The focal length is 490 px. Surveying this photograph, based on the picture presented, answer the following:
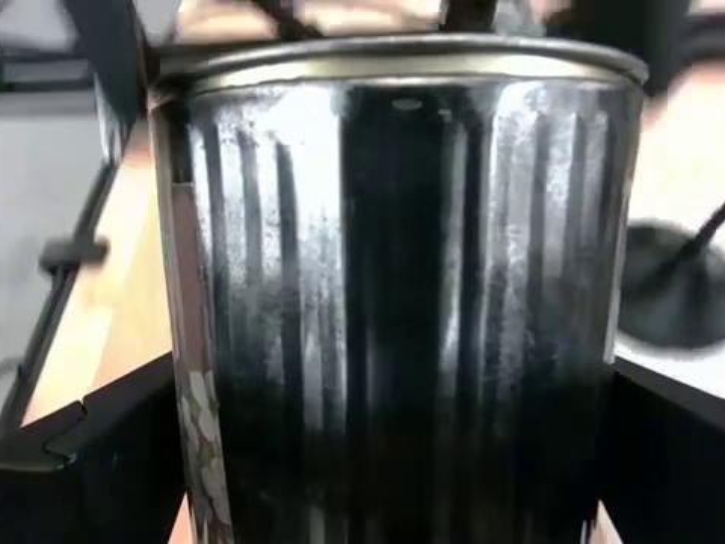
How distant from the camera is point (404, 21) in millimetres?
556

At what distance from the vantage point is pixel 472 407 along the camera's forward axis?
2.63 inches

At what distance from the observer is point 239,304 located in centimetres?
6.7

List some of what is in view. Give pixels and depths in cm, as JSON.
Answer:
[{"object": "ribbed silver holder", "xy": [397, 272], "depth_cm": 6.2}]

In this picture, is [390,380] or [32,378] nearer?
[390,380]

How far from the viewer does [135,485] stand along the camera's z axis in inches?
2.80

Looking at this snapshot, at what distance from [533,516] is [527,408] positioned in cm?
1.8

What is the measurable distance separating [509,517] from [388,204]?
0.049 metres

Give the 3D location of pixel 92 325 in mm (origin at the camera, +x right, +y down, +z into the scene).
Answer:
(-213, 42, 371)

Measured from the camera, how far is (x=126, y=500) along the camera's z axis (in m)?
0.068

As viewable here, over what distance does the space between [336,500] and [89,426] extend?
0.116 ft

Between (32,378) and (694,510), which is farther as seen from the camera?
(32,378)

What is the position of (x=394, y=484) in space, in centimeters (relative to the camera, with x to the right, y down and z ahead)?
(0.4, 2.9, 6.7)

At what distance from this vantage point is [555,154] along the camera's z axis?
2.50 inches

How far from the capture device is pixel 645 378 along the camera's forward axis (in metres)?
0.085

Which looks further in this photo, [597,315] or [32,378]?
[32,378]

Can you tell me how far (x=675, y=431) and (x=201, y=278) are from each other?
73 millimetres

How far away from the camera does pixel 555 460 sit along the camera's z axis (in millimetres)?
73
